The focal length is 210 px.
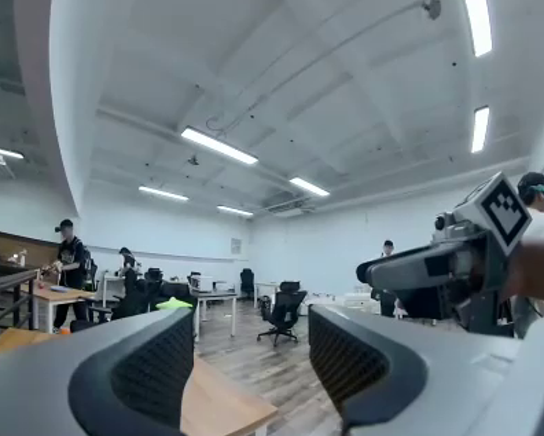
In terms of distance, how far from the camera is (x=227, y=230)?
283.77 inches

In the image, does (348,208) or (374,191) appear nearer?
(374,191)

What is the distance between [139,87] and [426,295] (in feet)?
12.151

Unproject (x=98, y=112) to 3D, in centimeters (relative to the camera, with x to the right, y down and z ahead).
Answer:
(-282.9, -173.1, 249.6)

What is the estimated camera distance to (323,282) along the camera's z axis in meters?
5.754

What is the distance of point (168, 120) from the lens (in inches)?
126.45

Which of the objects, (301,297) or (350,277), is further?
(350,277)

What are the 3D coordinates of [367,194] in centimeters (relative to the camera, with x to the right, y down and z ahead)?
(248.6, -59.3, 514.4)

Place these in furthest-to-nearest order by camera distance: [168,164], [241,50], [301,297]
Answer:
[168,164] > [301,297] > [241,50]

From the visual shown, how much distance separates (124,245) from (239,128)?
4.518 meters

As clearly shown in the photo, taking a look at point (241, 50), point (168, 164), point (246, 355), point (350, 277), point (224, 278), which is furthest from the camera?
point (224, 278)

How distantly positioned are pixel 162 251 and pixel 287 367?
4952mm

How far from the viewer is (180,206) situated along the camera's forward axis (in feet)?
20.816

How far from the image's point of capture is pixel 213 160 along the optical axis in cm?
448.5

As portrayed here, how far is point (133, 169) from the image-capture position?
4368 millimetres

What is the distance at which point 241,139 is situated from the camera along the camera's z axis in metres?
4.036

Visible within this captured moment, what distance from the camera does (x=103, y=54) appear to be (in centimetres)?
149.9

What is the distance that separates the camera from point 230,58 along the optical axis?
7.410 ft

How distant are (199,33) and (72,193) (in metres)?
3.061

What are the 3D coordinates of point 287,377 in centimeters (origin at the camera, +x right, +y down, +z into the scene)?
(20.7, 185.3, 208.5)

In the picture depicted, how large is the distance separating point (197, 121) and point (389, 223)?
5.074m

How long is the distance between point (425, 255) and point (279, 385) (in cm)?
246.4

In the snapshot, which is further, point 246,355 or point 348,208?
point 348,208
